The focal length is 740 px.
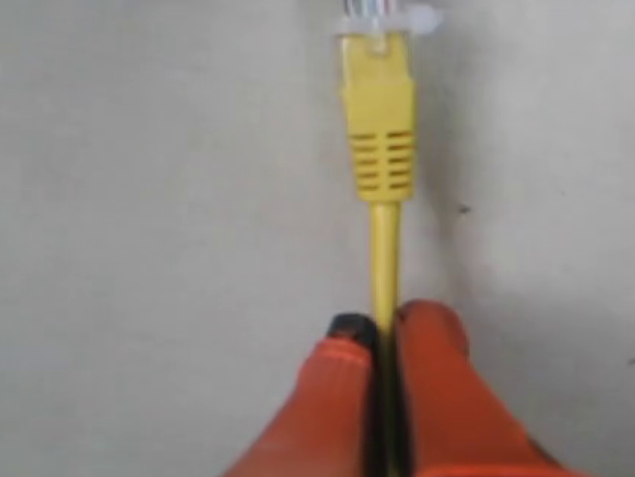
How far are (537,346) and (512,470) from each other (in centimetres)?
8.2

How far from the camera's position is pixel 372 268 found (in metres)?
0.115

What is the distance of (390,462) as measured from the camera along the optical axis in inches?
4.53

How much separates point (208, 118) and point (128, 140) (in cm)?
1.4

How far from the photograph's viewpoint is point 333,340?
10.6 cm

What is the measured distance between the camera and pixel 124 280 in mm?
141

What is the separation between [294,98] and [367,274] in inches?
1.45

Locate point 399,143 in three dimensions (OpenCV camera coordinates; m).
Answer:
(0.012, -0.014, 0.109)

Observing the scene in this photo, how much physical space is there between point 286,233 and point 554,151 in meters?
0.053

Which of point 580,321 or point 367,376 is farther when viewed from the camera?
point 580,321

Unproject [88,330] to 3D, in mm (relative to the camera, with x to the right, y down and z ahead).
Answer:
(-42, 17, 143)

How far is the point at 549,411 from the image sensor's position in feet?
0.512

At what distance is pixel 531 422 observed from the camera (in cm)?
15.7

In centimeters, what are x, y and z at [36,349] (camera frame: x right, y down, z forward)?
(-5.1, 2.0, 14.4)

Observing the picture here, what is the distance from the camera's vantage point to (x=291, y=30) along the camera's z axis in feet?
0.420

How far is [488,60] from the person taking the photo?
0.432 feet

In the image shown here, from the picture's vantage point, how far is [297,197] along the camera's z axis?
138mm

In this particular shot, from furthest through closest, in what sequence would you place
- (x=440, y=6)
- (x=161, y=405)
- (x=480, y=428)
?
(x=161, y=405), (x=440, y=6), (x=480, y=428)

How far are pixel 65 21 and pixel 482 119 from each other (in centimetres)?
7.5

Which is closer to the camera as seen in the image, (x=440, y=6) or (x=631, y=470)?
(x=440, y=6)

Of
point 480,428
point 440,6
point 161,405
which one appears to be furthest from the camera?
point 161,405

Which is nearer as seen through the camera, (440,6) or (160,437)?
(440,6)

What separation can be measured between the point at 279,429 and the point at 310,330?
0.061 m
